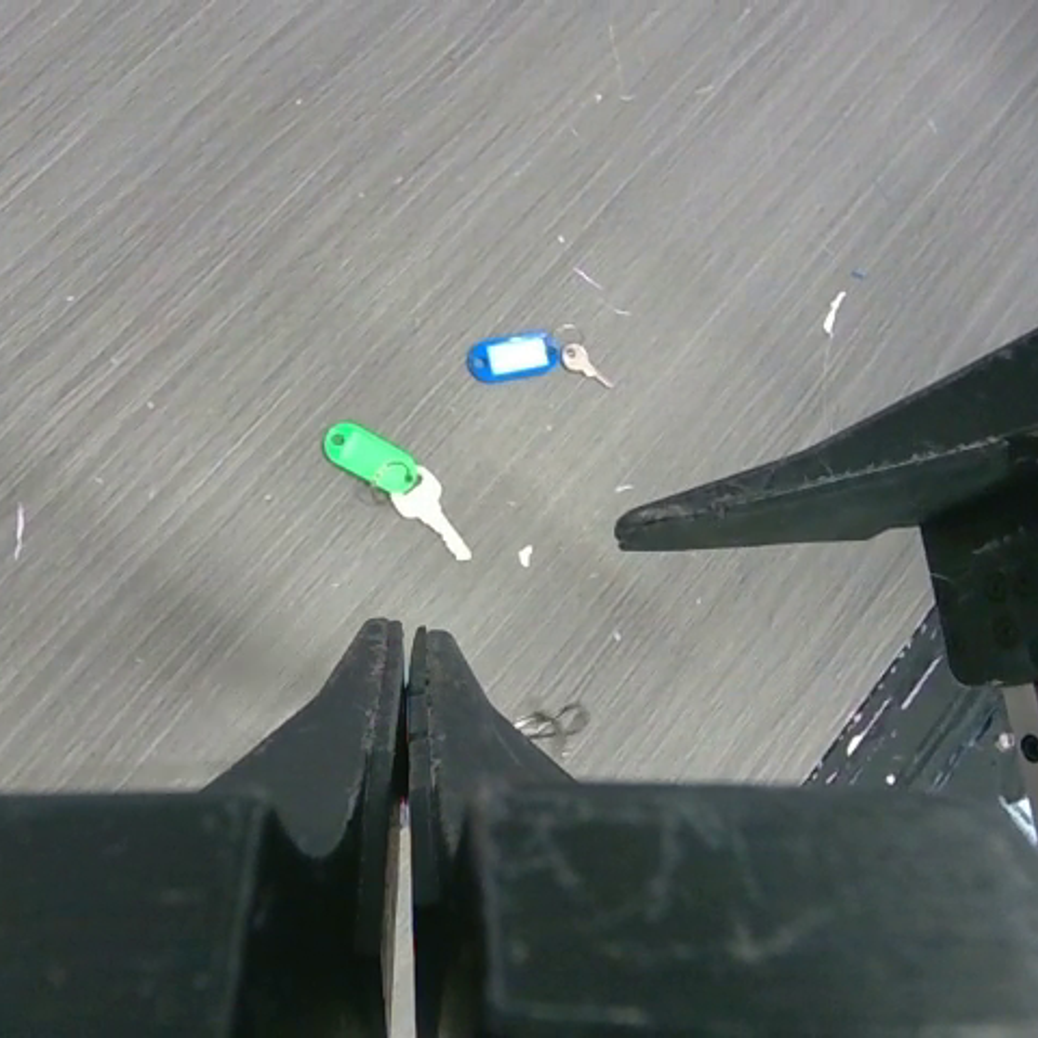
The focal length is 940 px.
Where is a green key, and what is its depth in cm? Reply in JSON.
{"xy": [362, 453], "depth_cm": 45.9}
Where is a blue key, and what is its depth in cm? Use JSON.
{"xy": [509, 357], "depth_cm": 48.0}
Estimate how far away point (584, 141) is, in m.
0.509
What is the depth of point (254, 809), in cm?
4.1
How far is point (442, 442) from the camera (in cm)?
47.2
